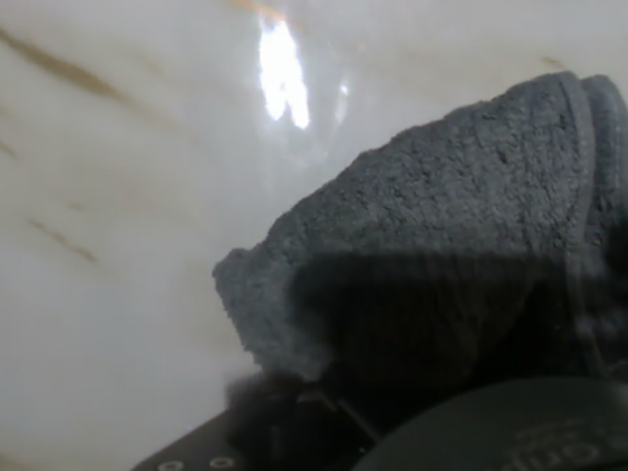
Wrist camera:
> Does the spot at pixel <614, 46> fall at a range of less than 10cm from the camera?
No
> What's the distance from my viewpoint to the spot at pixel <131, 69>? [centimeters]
Somewhere near 22.0cm.
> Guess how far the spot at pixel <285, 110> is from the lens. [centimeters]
Estimated at 22.2cm.
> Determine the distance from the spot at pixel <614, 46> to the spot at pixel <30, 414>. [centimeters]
Around 26.5cm, point to point.
